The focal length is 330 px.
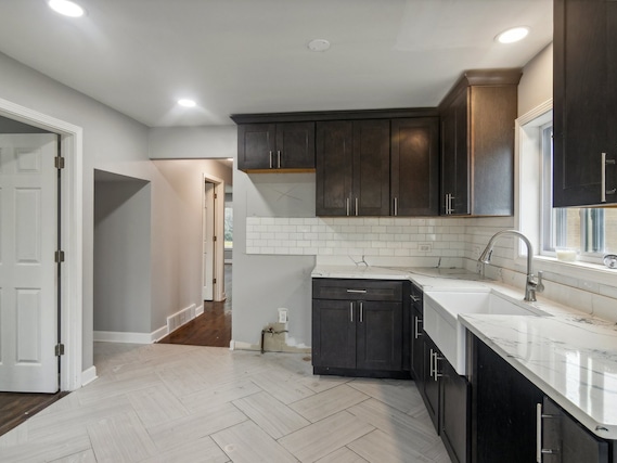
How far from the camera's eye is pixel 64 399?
2.55 metres

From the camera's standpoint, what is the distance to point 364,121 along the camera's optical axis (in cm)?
319

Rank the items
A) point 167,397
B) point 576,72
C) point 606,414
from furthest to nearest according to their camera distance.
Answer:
point 167,397 → point 576,72 → point 606,414

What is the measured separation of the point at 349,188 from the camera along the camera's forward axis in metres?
3.22

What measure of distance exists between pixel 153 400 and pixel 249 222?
1860 millimetres

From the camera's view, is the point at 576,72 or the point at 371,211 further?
the point at 371,211

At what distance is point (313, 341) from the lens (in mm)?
2965

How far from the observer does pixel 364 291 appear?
2905 mm

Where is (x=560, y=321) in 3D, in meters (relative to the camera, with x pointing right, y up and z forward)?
(1.16, -0.42, 1.54)

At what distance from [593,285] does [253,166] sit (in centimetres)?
272

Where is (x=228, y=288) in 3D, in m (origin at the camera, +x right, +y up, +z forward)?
(-1.72, -1.23, 7.02)

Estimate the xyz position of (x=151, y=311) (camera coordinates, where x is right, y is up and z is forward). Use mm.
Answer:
(-1832, -932, 3795)

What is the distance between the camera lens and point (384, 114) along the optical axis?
3150 mm

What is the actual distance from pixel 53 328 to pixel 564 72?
3.65 meters

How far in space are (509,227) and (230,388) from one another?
2.56 m

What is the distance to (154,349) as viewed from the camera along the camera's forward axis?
11.8 feet

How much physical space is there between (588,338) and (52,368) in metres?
3.51

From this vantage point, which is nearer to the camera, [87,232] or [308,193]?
[87,232]

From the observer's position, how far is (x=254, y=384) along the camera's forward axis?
2828 millimetres

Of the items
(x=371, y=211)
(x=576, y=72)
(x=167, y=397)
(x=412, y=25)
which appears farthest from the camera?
(x=371, y=211)

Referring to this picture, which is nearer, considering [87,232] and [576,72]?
[576,72]

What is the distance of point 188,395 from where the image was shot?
264 centimetres

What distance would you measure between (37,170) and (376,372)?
329 centimetres
